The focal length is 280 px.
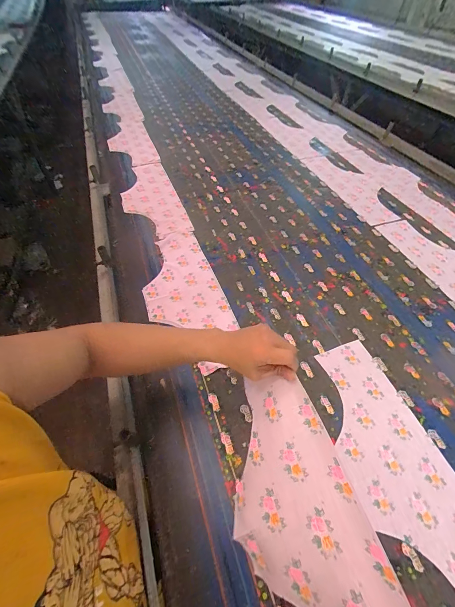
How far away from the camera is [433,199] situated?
3.307ft

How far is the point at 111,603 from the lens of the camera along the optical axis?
0.295 m

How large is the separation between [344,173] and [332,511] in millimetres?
1164

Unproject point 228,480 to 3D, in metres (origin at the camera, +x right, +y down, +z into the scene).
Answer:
(0.002, 0.292, 0.464)

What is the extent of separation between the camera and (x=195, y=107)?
1.585m

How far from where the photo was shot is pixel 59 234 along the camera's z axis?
1445 millimetres

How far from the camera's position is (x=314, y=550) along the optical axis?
319mm

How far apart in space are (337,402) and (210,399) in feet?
0.811

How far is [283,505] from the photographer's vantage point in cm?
35.2

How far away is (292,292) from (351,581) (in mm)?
528

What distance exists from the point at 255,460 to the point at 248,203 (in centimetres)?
82.4

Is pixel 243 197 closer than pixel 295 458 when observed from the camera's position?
No

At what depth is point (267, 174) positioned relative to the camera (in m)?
1.112

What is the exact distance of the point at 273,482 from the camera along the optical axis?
1.209ft

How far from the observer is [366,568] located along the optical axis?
0.291 meters

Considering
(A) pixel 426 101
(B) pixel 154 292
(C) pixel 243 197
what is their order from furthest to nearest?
(A) pixel 426 101
(C) pixel 243 197
(B) pixel 154 292

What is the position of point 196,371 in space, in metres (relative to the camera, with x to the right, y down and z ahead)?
(-0.065, 0.141, 0.585)

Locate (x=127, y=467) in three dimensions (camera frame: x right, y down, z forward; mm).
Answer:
(-168, 273, 469)

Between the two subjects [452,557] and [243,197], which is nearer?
[452,557]

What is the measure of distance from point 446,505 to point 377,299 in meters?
0.417

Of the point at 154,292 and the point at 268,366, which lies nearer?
the point at 268,366

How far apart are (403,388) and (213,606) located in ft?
1.559

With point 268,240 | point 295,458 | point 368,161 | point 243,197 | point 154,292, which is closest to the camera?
point 295,458
